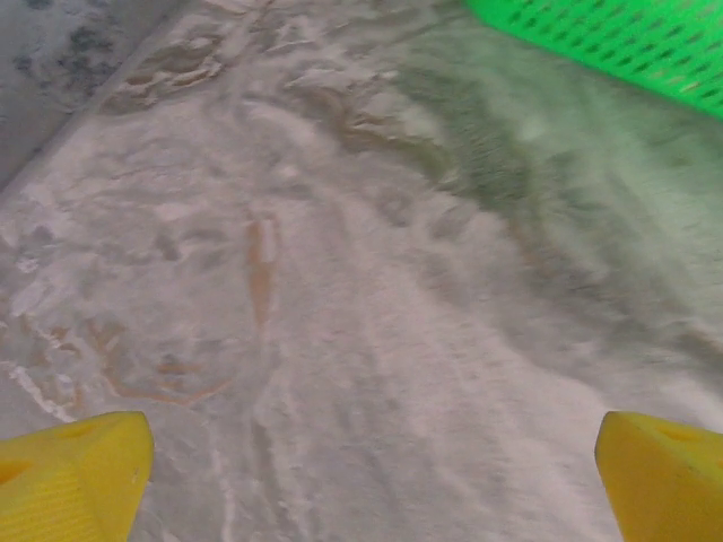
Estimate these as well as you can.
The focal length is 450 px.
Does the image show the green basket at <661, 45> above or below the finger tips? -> The green basket at <661, 45> appears above the finger tips in the image.
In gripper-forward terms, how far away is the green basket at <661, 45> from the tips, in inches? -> About 5.0 inches.
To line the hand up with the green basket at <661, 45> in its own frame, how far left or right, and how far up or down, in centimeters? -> Shift 11.3 centimeters to the right and 7.8 centimeters up.
